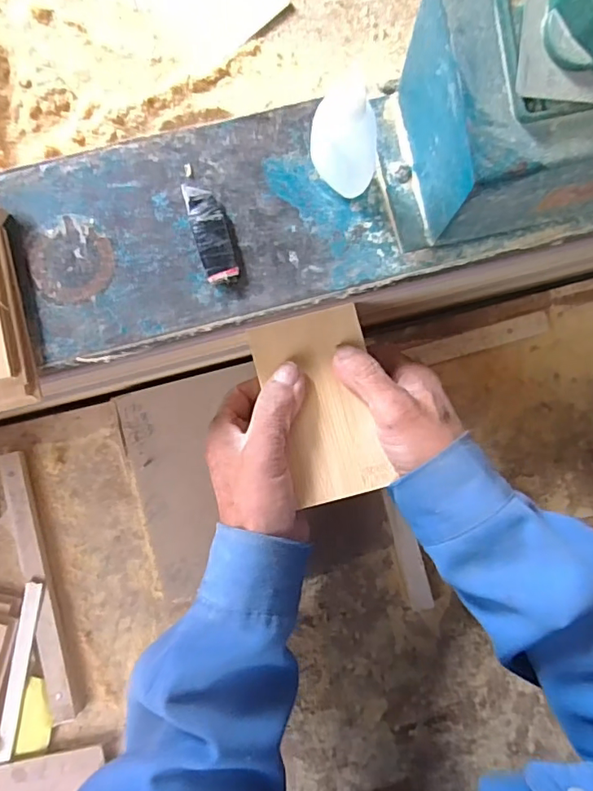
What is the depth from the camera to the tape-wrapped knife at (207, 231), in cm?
32.9
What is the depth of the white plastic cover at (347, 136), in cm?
29.5
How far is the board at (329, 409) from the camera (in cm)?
35.9
